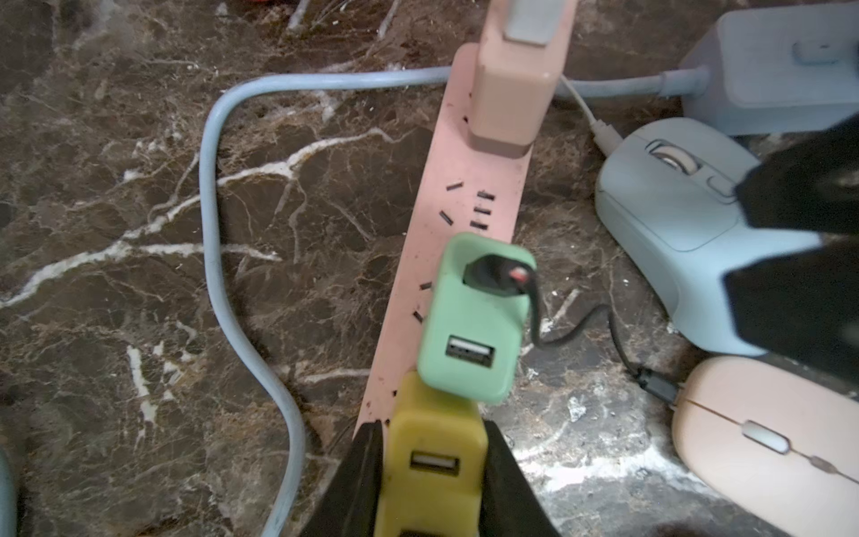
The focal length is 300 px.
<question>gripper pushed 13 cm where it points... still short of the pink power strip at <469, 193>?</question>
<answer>nope</answer>
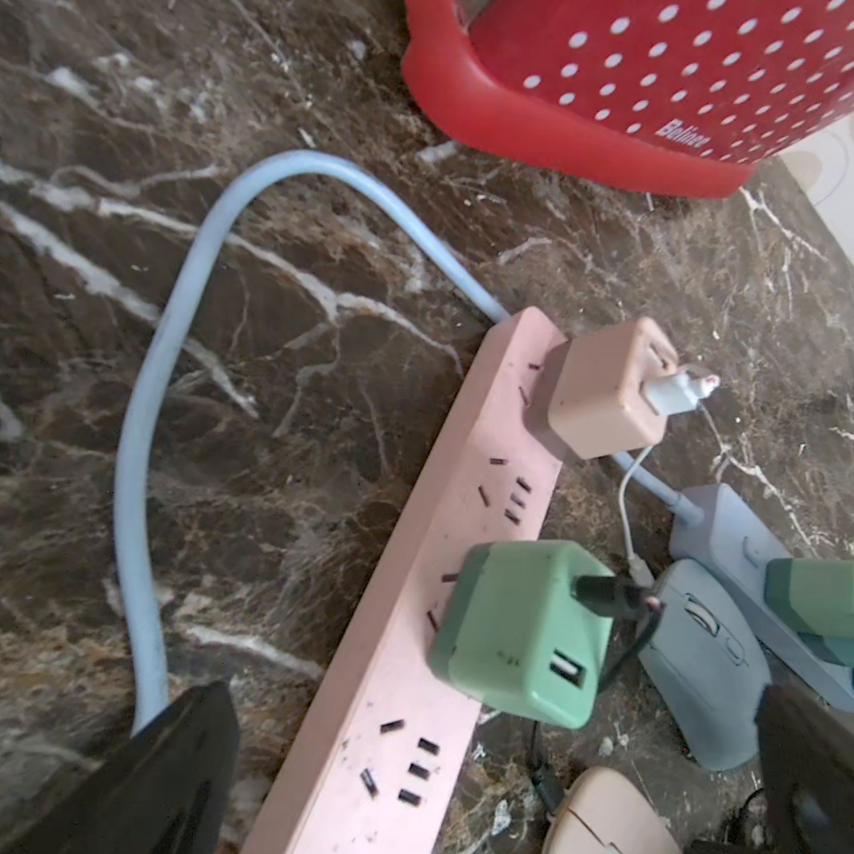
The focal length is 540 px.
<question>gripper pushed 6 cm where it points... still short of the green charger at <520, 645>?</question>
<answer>nope</answer>
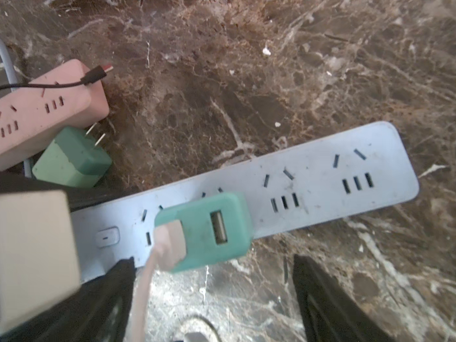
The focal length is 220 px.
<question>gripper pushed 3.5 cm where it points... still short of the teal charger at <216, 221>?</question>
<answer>nope</answer>
